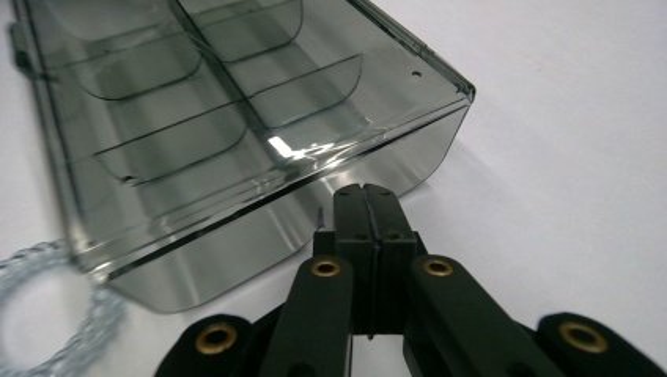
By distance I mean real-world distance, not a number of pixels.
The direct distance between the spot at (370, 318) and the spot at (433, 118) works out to 6.6 cm.
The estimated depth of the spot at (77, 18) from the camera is 18.6 cm.
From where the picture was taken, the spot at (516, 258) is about 13.6 cm away.
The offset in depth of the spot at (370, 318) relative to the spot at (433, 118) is -3.2 cm.
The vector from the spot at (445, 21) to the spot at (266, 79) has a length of 13.1 cm.
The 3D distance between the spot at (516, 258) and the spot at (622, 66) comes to 16.3 cm.
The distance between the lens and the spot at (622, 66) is 20.8 cm.
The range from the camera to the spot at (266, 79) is 18.4 cm.
